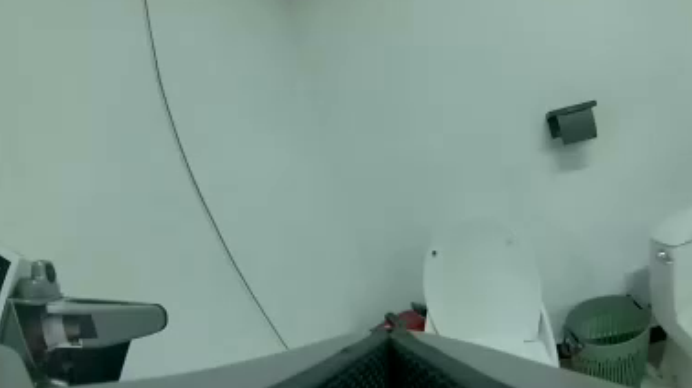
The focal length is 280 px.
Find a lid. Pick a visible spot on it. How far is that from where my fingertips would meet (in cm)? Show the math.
Where the fingertips would meet: pixel (369, 322), depth ≈ 10.7 cm
Lid: pixel (484, 295), depth ≈ 84.7 cm
Ahead = object depth − fingertip depth = 84.7 − 10.7 = 74.0 cm
Right of the fingertips ≈ 32.5 cm
Down from the fingertips ≈ 28.5 cm
Total distance = √(ahead² + right² + down²) = √(74.0² + 32.5² + 28.5²) = 85.7 cm
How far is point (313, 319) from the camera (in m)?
1.08
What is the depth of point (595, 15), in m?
0.85
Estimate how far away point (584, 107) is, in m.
0.85
